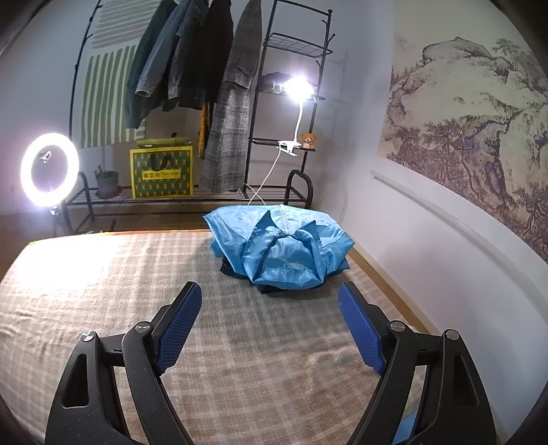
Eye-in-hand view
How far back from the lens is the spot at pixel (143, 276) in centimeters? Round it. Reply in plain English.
That's 40 centimetres.
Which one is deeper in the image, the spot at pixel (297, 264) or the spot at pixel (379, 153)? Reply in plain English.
I'd go with the spot at pixel (379, 153).
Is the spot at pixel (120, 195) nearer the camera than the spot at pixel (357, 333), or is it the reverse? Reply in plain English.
The spot at pixel (357, 333) sits closer.
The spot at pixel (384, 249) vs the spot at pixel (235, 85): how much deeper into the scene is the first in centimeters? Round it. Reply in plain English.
Around 35 centimetres, I think.
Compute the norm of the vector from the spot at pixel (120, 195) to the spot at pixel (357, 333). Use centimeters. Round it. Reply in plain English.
Approximately 120 centimetres.
